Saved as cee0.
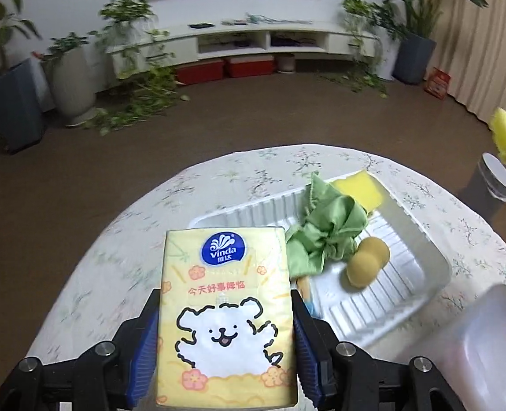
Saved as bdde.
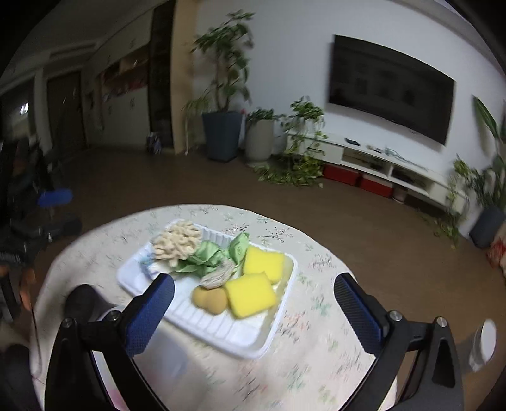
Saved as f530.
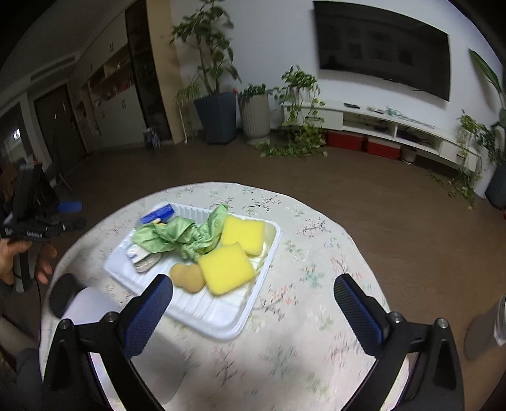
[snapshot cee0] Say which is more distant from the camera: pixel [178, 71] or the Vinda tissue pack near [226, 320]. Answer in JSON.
{"value": "pixel [178, 71]"}
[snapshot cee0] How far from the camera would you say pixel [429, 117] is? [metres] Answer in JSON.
{"value_m": 1.71}
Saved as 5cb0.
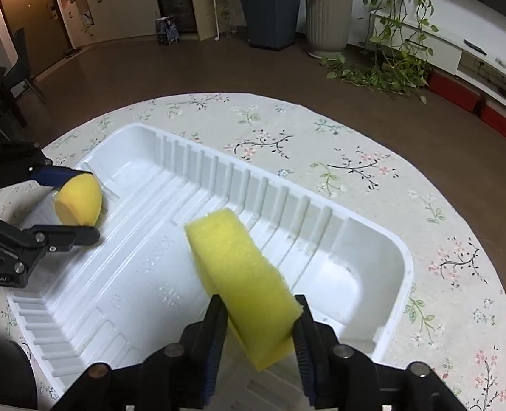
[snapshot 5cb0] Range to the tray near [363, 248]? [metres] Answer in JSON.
{"value_m": 0.15}
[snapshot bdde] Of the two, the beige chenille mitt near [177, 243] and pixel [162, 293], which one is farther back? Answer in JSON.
{"value": "beige chenille mitt near [177, 243]"}
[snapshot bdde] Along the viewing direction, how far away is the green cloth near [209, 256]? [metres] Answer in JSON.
{"value_m": 0.27}
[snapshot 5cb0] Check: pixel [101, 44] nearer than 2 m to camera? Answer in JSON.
{"value": false}
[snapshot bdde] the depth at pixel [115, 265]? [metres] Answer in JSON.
{"value_m": 0.32}
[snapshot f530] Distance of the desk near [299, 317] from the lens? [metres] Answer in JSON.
{"value_m": 0.21}
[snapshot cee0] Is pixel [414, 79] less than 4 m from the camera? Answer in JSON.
{"value": true}
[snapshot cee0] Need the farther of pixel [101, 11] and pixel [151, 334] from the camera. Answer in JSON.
{"value": "pixel [101, 11]"}
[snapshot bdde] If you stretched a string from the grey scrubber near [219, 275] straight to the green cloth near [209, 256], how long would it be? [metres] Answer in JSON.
{"value_m": 0.03}
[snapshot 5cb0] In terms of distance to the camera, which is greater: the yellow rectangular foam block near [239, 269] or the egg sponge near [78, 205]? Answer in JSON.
{"value": "egg sponge"}
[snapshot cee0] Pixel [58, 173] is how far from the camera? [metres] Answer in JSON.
{"value_m": 1.10}
